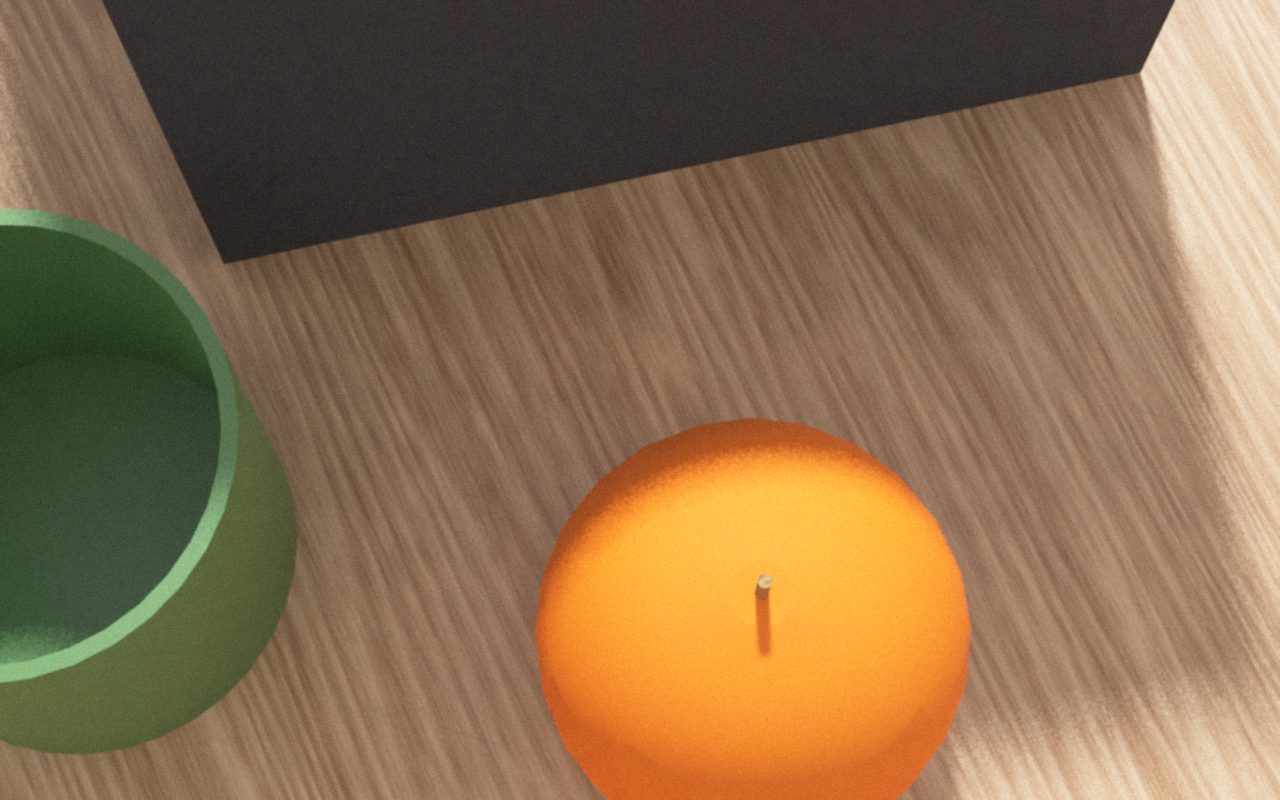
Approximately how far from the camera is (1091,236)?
0.534 metres

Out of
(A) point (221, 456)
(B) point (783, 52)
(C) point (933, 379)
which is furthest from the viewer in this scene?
(C) point (933, 379)

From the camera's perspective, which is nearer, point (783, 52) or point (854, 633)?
point (854, 633)

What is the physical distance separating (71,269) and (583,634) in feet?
0.386

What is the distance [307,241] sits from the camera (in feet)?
1.737

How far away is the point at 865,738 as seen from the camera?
440 mm

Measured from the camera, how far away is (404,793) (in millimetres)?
500

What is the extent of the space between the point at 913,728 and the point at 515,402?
0.121m

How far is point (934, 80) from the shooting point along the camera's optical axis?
522mm

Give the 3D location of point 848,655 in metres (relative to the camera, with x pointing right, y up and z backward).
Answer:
(0.036, -0.044, -0.436)

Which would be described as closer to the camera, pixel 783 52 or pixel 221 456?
pixel 221 456

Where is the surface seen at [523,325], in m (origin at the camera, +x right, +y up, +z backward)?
(-0.024, 0.016, -0.528)

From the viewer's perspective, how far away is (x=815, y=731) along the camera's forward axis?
1.430 feet

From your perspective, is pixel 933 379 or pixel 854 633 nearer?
pixel 854 633

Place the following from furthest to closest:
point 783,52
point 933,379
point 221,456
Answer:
point 933,379 > point 783,52 > point 221,456

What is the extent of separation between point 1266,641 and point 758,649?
0.427 ft

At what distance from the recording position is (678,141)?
0.522m

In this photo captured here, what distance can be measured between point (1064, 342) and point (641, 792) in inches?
5.64

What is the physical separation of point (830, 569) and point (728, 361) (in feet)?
0.314

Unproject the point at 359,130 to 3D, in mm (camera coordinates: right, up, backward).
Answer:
(-53, 51, -480)

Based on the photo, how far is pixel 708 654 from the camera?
1.426ft

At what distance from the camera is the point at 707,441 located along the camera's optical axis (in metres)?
0.457

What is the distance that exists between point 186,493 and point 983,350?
0.167 meters
